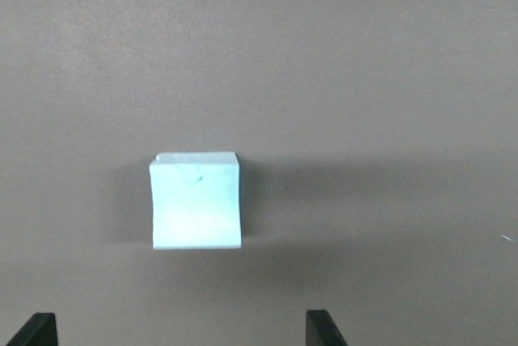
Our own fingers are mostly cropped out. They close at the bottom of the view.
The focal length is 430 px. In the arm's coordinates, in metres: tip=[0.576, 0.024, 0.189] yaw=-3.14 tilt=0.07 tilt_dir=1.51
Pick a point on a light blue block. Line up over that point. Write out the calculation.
Light blue block: at (193, 184)
Spot straight below the gripper: (195, 238)
Gap right in the picture ≈ -0.002 m
Gap up in the picture ≈ 0.037 m
Picture right, in the arm's axes = (cos(yaw), sin(yaw)) = (cos(-3.14), sin(-3.14)) = (-1.000, -0.002)
Picture up, in the arm's axes = (-sin(yaw), cos(yaw)) = (0.002, -1.000)
Move = gap right × picture right + gap up × picture up = -0.002 × (-1.000, -0.002) + 0.037 × (0.002, -1.000) = (0.002, -0.037) m
Goal = tip + move = (0.576, 0.024) + (0.002, -0.037) = (0.578, -0.013) m
Length of the move = √(0.002² + (-0.037)²) = 0.037 m
Lined up before the move (within 0.02 m)? 0.037 ≥ 0.02, so no
